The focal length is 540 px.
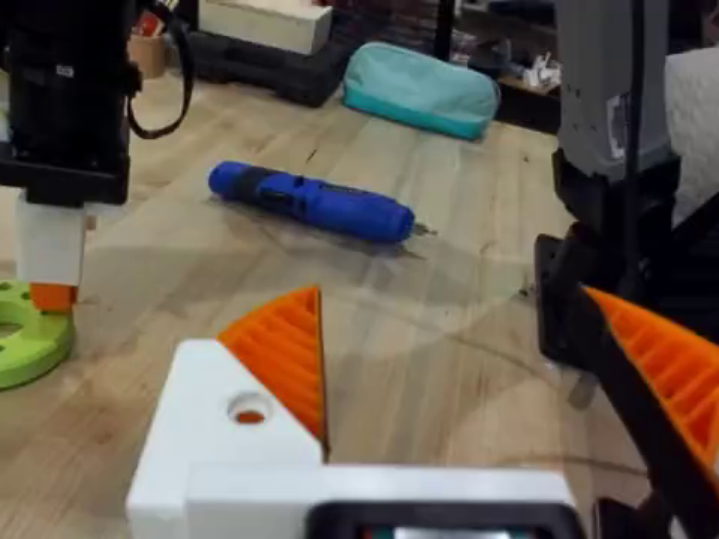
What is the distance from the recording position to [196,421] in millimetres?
101

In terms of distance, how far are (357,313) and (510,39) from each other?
1.213 metres

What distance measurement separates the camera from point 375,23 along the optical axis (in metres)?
1.217

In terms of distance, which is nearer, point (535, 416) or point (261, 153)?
point (535, 416)

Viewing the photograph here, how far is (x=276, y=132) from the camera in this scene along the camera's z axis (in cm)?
71.7

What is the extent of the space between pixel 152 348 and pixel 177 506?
0.299m

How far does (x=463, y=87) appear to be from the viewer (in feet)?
2.712

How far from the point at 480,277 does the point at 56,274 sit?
0.361 metres

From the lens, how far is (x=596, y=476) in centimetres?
35.4

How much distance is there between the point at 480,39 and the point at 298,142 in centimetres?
89.0

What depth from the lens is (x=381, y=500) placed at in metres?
0.082

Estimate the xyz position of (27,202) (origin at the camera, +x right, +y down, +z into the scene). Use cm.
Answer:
(-17.2, -3.5, 27.1)

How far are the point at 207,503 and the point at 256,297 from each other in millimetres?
352

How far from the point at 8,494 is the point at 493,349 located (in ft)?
1.100

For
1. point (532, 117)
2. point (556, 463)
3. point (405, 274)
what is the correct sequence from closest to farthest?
point (556, 463), point (405, 274), point (532, 117)

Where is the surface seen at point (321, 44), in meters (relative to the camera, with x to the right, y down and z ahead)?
(-0.064, -0.371, 0.899)

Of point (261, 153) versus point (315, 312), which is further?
point (261, 153)

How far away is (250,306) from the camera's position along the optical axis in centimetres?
41.6

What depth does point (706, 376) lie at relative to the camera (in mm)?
129

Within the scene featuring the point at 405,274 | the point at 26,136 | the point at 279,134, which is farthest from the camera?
the point at 279,134

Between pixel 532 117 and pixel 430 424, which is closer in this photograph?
pixel 430 424

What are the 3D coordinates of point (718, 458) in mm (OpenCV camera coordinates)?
(66, 35, 105)

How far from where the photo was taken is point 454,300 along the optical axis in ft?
1.581
